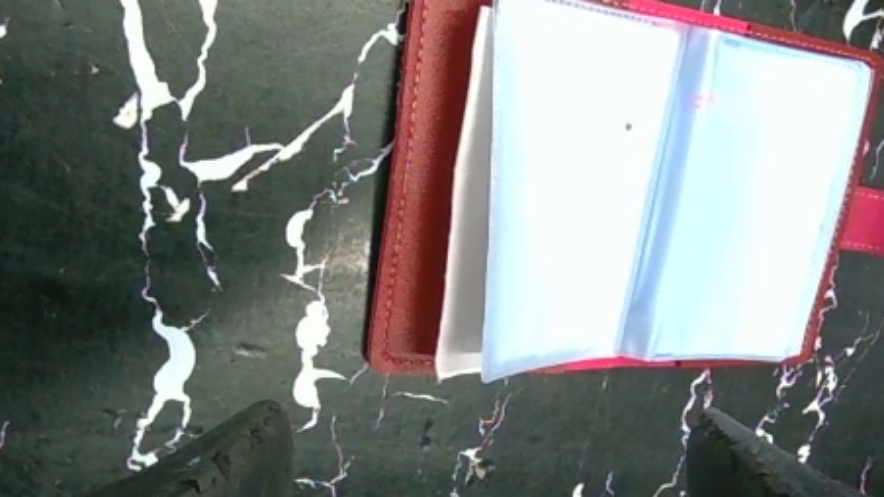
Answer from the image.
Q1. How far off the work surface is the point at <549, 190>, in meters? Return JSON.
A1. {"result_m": 0.02}

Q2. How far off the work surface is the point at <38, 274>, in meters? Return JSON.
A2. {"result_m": 0.00}

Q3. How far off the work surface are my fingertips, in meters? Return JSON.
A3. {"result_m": 0.08}

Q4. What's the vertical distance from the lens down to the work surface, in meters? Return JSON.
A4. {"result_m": 0.20}

